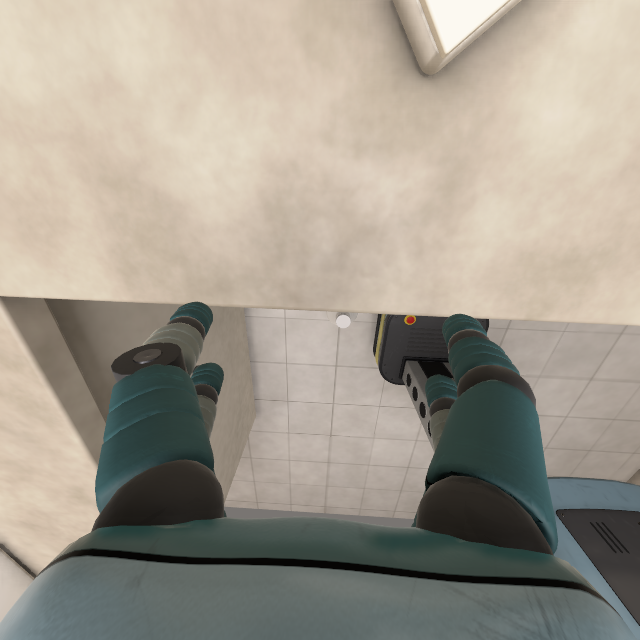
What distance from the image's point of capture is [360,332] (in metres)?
1.295

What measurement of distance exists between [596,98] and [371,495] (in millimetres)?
2407

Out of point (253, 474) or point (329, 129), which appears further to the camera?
point (253, 474)

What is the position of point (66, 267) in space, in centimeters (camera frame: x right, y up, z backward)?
(-27.6, 5.7, -25.3)

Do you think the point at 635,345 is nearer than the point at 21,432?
No

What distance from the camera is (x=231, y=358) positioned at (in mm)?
1113

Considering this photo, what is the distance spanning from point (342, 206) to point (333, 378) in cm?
130.8

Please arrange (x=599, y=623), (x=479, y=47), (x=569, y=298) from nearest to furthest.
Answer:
(x=599, y=623) → (x=479, y=47) → (x=569, y=298)

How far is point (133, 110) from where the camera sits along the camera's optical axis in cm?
19.3

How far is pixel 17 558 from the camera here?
57.7cm

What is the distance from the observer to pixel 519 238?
0.732ft

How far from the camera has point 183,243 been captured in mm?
238

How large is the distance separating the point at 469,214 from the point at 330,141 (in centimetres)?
14.2

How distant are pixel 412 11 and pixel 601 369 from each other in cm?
201.5

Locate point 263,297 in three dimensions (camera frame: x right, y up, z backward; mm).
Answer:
(-63, 25, -259)

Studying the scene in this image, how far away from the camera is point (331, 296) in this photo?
0.838 feet

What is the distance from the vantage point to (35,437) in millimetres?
377

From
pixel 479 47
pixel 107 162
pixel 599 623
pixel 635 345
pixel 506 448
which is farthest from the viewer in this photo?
pixel 635 345

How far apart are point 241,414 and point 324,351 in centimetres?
57.8

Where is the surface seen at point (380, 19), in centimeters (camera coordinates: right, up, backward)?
(4.3, 21.5, -16.6)

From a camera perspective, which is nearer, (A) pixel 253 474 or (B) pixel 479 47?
(B) pixel 479 47

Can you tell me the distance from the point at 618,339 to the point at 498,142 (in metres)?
1.820

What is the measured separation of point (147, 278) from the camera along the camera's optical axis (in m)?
0.255
